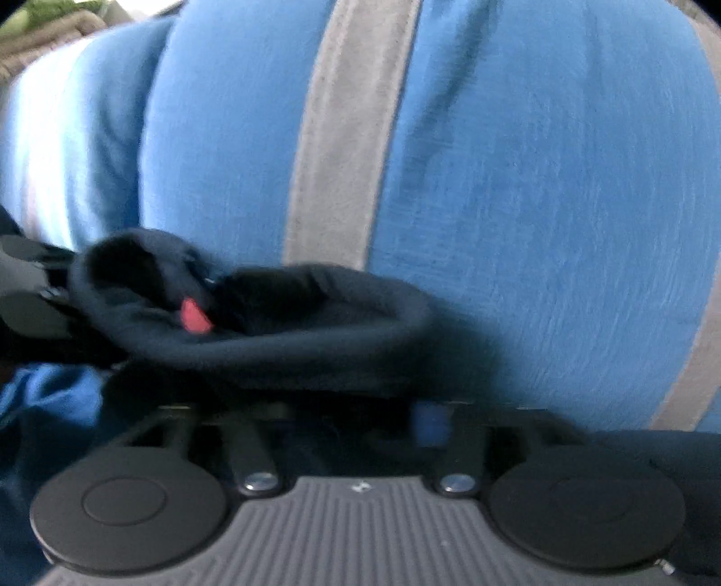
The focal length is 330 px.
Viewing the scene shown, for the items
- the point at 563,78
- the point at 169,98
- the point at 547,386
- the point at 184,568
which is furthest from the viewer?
the point at 169,98

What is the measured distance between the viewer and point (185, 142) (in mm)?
176

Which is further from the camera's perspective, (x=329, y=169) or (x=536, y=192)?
(x=329, y=169)

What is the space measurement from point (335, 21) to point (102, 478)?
205 millimetres

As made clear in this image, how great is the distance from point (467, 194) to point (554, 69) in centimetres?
7.9

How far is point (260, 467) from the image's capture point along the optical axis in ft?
0.20

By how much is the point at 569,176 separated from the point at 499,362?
9.3cm

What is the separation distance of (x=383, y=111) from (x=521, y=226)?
8.0 cm

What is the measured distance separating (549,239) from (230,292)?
0.466ft

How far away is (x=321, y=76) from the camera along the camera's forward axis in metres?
0.14

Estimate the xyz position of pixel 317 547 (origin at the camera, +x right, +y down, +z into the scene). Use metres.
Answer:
(-0.007, 0.037, 0.042)

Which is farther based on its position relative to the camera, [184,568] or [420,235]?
[420,235]

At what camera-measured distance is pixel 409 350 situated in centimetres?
11.7

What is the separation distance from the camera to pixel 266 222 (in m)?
0.17

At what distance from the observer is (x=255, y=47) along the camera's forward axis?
0.14m

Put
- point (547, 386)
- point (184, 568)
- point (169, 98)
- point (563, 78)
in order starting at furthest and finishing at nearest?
1. point (169, 98)
2. point (547, 386)
3. point (563, 78)
4. point (184, 568)

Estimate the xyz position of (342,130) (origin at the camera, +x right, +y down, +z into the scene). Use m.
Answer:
(-0.008, -0.083, 0.142)

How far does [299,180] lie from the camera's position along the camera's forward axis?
0.16 meters

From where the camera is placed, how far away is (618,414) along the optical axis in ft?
0.45

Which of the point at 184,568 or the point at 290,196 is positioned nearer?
the point at 184,568

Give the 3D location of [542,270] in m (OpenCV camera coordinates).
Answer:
(0.080, -0.016, 0.132)

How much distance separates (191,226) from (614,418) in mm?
277

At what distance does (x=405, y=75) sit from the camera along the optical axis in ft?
0.41
